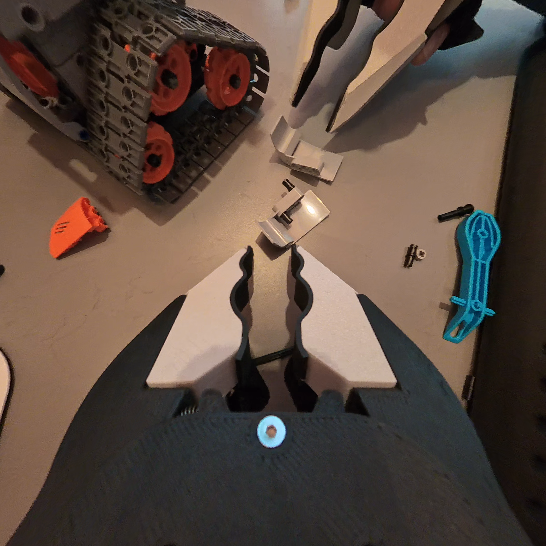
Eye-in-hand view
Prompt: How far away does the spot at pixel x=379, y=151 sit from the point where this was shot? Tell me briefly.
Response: Looking through the camera, the spot at pixel x=379, y=151 is about 182 mm away.

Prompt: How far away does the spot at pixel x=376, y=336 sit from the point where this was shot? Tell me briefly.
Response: Looking through the camera, the spot at pixel x=376, y=336 is about 76 mm away.

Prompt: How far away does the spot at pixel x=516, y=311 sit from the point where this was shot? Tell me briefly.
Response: Looking through the camera, the spot at pixel x=516, y=311 is about 147 mm away.

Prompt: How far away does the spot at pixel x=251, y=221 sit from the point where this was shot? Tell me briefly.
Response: Looking through the camera, the spot at pixel x=251, y=221 is about 168 mm away.

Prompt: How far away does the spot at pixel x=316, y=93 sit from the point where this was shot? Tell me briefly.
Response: Looking through the camera, the spot at pixel x=316, y=93 is about 189 mm away.

